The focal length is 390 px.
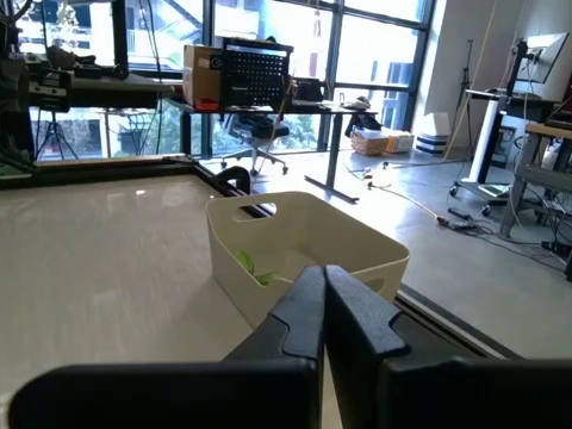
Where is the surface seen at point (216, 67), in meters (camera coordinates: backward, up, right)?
(-2.286, 0.867, -0.410)

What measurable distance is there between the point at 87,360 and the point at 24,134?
2.203ft

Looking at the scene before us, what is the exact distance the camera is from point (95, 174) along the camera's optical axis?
2.307ft

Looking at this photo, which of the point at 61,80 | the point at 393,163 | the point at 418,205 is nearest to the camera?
the point at 61,80

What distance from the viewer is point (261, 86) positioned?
2.418 metres

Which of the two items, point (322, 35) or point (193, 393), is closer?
point (193, 393)

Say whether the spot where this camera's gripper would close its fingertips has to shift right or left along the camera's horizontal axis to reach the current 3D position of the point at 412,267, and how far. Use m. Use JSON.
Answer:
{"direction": "right", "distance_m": 0.731}

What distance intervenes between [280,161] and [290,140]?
522mm

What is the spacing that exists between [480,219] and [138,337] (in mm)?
3256

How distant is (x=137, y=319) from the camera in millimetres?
356

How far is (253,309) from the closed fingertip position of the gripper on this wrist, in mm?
247

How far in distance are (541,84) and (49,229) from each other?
12.195 feet

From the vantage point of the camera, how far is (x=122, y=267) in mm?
436

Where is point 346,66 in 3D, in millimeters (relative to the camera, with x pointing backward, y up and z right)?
(-4590, 1764, 718)

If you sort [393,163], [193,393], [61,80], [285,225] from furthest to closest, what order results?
[393,163] > [61,80] > [285,225] > [193,393]

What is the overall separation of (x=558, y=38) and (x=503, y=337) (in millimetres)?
2664

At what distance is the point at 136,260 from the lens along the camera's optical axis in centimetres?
45.6

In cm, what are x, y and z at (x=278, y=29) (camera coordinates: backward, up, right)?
(-395.3, 189.5, -7.8)

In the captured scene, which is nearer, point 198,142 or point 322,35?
point 198,142

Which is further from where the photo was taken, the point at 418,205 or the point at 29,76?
the point at 418,205

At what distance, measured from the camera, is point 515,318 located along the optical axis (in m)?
1.844

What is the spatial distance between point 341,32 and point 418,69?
4.585 feet

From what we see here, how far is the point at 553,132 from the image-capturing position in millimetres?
2465

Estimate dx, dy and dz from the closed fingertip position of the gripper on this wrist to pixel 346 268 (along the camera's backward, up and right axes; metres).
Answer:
(-0.315, -0.041, 0.054)

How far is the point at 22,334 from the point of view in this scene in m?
0.324

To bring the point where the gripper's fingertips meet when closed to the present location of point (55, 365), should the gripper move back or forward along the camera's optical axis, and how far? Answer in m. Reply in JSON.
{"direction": "forward", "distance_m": 0.189}

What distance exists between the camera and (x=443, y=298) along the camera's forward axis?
1967mm
